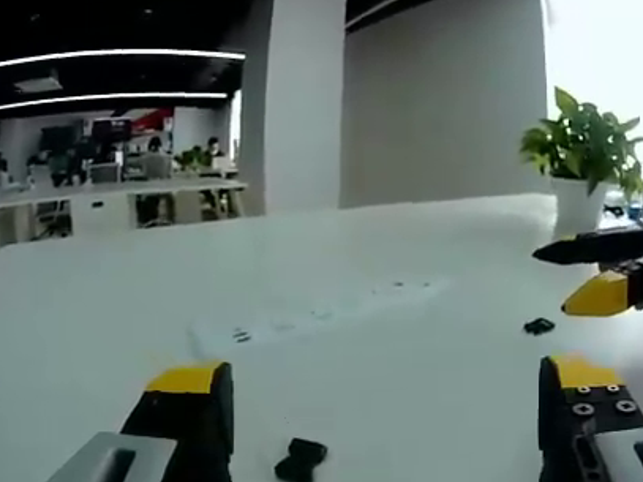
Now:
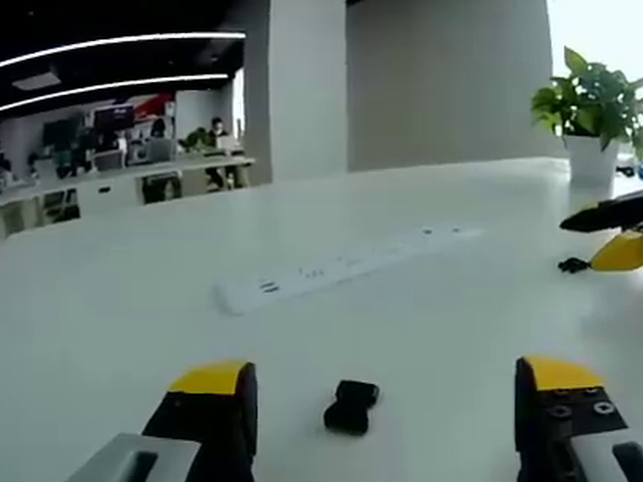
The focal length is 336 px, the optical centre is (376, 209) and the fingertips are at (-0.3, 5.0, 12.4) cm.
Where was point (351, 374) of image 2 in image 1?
[307, 430]
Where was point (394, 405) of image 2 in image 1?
[345, 461]
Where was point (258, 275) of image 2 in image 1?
[234, 320]
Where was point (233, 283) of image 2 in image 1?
[207, 329]
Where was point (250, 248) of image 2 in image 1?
[232, 286]
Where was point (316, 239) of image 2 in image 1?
[295, 285]
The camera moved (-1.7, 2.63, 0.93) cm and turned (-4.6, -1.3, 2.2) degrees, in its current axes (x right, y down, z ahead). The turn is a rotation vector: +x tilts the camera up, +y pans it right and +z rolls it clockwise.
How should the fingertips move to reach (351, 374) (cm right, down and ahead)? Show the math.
In image 1: (307, 430)
Lens distortion: too large to triangulate
Estimated depth ~ 16.0 cm
Right of the camera ~ -1.3 cm
Down from the camera ~ 8.6 cm
Offset = (right, down, depth) - fingertips = (-1.3, 8.6, 16.0) - (-0.3, 5.0, 12.4) = (-1.0, 3.6, 3.6) cm
Between the fingers? no
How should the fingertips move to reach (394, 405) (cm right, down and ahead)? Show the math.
In image 1: (345, 461)
Lens distortion: too large to triangulate
Estimated depth ~ 13.7 cm
Right of the camera ~ 0.8 cm
Down from the camera ~ 9.1 cm
Offset = (right, down, depth) - fingertips = (0.8, 9.1, 13.7) - (-0.3, 5.0, 12.4) = (1.1, 4.1, 1.3) cm
Between the fingers? no
